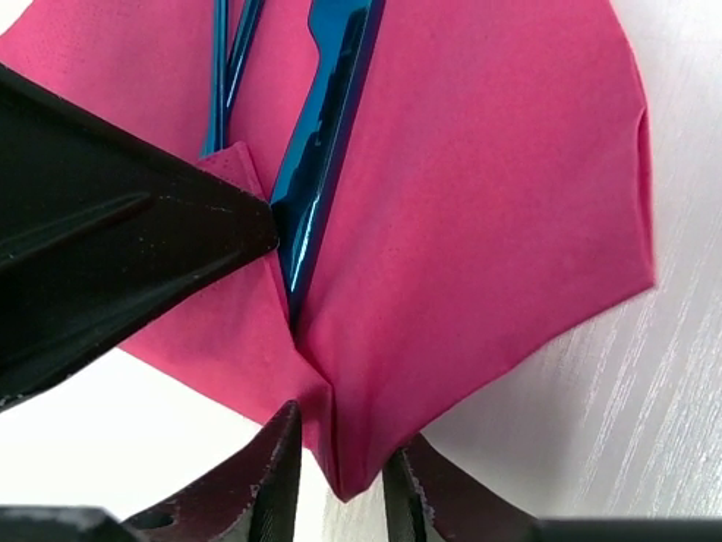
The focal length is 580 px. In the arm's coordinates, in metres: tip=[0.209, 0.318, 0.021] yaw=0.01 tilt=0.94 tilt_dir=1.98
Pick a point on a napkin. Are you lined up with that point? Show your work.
Napkin: at (489, 220)
Going straight down, the gripper lands at: (340, 420)
Gap right in the picture ≈ 0.038 m
Gap up in the picture ≈ 0.049 m
Picture right, in the arm's axes = (cos(yaw), sin(yaw)) = (cos(0.01), sin(0.01)) = (1.000, 0.010)
Picture up, in the arm's axes = (-sin(yaw), cos(yaw)) = (-0.010, 1.000)
Move = gap right × picture right + gap up × picture up = 0.038 × (1.000, 0.010) + 0.049 × (-0.010, 1.000) = (0.038, 0.049) m
New position = tip + move = (0.209, 0.318) + (0.038, 0.049) = (0.247, 0.367) m
Distance to move = √(0.038² + 0.049²) = 0.062 m
Lined up (within 0.02 m)? 0.062 ≥ 0.02, so no
